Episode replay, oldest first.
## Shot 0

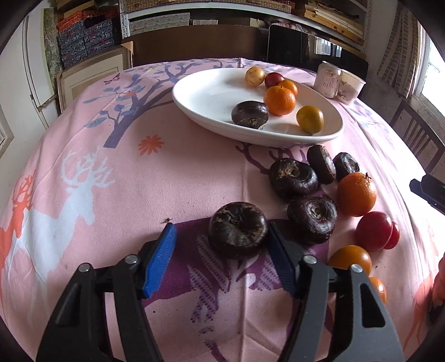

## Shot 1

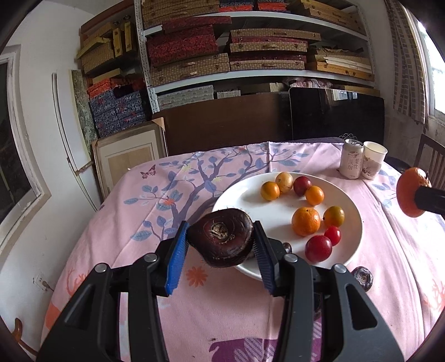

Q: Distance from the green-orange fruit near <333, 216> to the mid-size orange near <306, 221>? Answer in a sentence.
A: The estimated distance from the green-orange fruit near <333, 216> to the mid-size orange near <306, 221> is 5.2 centimetres.
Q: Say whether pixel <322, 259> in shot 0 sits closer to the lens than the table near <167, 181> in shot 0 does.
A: Yes.
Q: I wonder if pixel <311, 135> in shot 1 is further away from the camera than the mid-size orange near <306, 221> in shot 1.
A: Yes.
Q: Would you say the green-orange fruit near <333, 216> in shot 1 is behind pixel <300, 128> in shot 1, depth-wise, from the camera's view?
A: No.
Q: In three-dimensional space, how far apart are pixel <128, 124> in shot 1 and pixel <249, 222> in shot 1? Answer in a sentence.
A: Pixel <128, 124> in shot 1 and pixel <249, 222> in shot 1 are 136.7 centimetres apart.
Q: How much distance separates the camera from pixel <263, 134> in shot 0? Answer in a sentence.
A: From where the picture was taken, pixel <263, 134> in shot 0 is about 14.0 centimetres away.
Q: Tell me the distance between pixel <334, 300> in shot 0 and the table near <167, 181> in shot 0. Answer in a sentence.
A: The vector from pixel <334, 300> in shot 0 to the table near <167, 181> in shot 0 has a length of 17.9 centimetres.
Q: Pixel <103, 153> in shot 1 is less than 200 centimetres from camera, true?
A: Yes.
